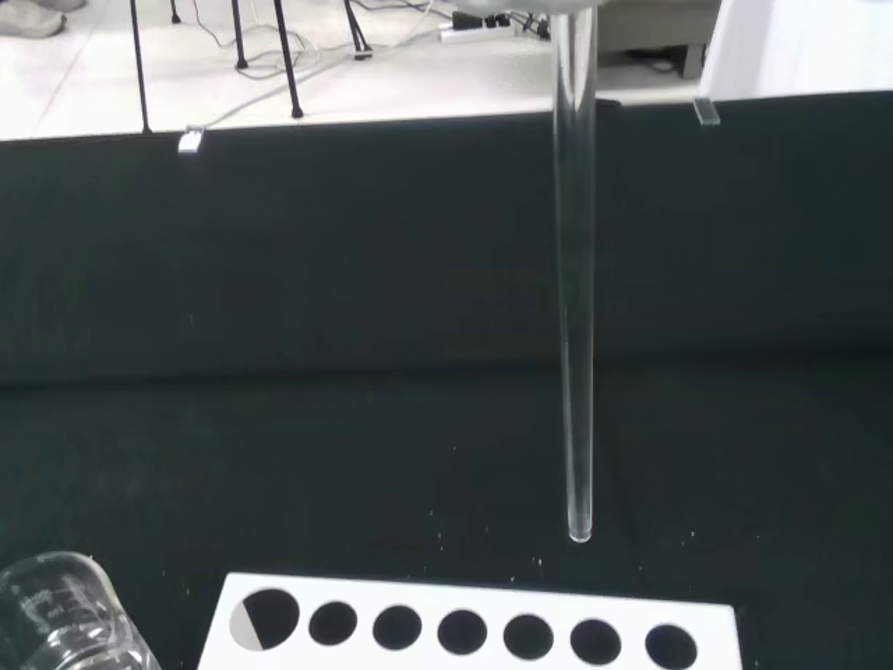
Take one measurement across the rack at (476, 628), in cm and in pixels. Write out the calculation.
Physical size ≈ 23.0 cm
Edges: (212, 621), (734, 621)
Size in the image = 734 - 212 = 522 px
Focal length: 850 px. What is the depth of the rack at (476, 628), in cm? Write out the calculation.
Depth = focal length · physical size / size in the image = 850 · 23.0 / 522 = 37.5 cm
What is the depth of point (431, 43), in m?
2.636
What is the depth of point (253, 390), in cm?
59.1
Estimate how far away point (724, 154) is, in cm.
78.2
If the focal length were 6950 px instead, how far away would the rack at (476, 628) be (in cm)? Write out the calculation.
Depth = focal length · physical size / size in the image = 6950 · 23.0 / 522 = 306.2 cm
